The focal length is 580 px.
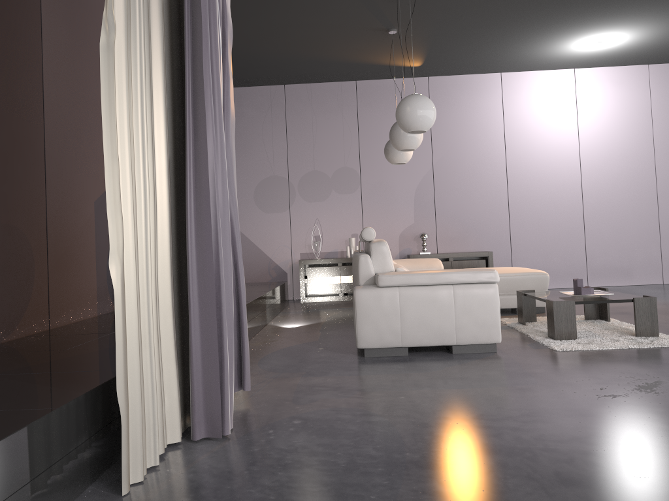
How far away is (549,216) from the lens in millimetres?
7878

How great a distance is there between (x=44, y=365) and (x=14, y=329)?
39.2 inches

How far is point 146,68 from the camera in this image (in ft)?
7.00

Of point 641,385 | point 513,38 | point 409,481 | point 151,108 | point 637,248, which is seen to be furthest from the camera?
point 637,248

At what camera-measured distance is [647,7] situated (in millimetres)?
5874

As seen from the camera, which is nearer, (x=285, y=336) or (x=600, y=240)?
(x=285, y=336)

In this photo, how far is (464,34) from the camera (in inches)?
252

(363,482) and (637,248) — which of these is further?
(637,248)

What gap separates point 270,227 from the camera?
801 centimetres

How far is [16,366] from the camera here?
93.7 inches

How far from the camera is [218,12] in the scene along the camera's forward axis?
266cm

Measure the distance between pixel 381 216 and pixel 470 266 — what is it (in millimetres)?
1377

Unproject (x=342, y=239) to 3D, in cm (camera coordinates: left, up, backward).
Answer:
(-11, -25, -797)

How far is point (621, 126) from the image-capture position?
7885mm

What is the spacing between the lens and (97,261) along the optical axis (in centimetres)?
424

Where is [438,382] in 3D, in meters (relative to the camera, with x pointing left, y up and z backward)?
(-0.54, -0.83, -3.00)

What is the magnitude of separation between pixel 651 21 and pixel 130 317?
6.52m

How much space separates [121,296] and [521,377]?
2134 mm

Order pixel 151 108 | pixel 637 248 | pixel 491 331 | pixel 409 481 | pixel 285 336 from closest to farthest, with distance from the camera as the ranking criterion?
pixel 409 481
pixel 151 108
pixel 491 331
pixel 285 336
pixel 637 248

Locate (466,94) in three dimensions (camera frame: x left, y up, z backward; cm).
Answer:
(-182, 176, -798)

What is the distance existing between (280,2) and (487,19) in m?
2.18

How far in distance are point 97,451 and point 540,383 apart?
2052mm

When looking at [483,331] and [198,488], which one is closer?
[198,488]
